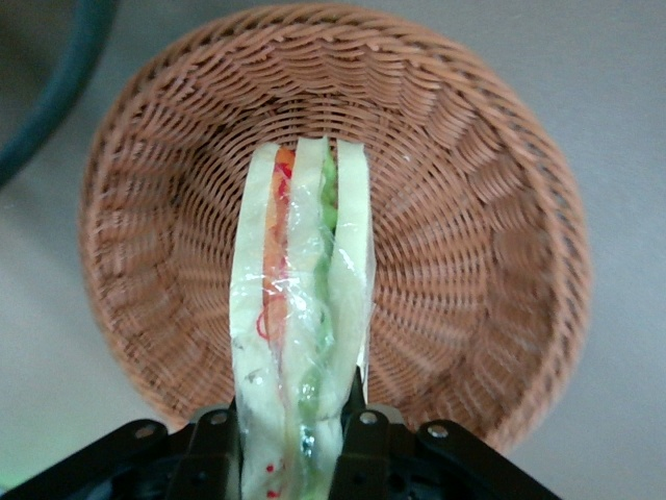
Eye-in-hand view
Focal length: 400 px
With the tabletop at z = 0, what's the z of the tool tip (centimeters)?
12.3 centimetres

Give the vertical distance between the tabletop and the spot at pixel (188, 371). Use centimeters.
3.3 centimetres

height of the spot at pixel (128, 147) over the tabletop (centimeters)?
4.7 centimetres

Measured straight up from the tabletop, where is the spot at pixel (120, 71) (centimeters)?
0.0 centimetres

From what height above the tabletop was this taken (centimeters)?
25.4 centimetres

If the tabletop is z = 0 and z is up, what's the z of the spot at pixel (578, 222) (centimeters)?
5.5 centimetres

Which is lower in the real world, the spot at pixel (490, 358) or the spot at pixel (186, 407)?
The spot at pixel (490, 358)

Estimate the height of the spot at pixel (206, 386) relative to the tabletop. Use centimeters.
3.2 centimetres

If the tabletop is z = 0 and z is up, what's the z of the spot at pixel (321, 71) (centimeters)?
3.3 centimetres

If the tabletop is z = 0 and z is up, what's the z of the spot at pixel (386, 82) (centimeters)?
3.8 centimetres

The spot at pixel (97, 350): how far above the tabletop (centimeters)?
0.0 centimetres

